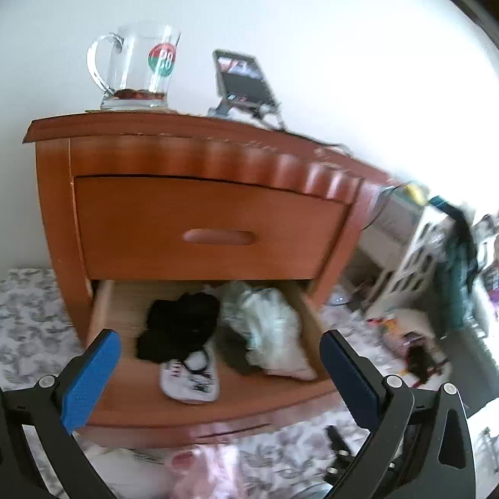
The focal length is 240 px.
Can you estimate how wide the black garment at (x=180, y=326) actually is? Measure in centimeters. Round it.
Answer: approximately 11 cm
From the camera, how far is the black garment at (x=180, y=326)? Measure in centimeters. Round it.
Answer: approximately 36 cm
